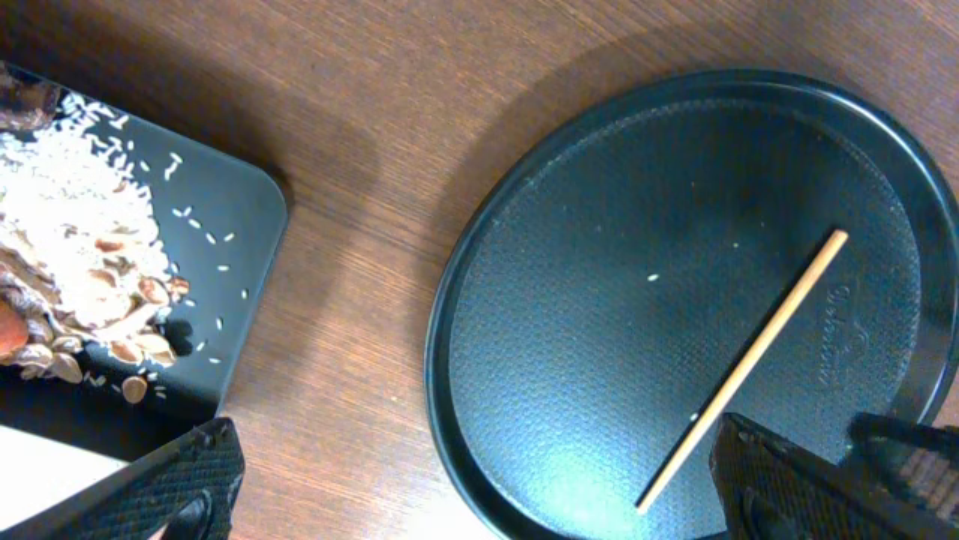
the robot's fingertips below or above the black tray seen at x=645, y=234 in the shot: below
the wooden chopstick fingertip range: 13.2 inches
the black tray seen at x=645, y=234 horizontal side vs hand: right
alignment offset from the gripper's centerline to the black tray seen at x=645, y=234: 4.1 inches right / 1.7 inches down
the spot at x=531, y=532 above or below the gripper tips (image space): below
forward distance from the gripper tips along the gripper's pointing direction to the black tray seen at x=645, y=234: 8.6 inches
